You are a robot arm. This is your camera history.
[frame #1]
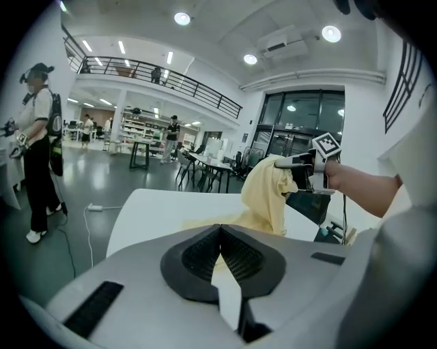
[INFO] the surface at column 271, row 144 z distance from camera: 4.09 metres
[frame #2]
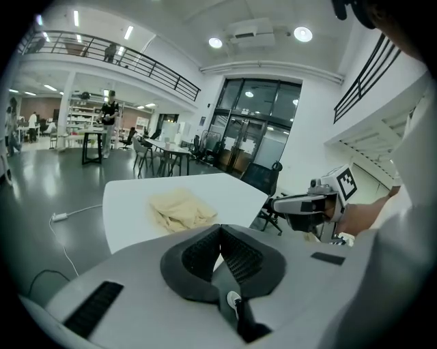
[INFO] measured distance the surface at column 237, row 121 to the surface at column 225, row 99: 1.56 metres
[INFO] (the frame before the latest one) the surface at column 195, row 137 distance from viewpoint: 6.97 metres
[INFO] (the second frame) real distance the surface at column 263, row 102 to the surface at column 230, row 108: 1.50 metres
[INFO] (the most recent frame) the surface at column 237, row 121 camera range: 4.18 metres
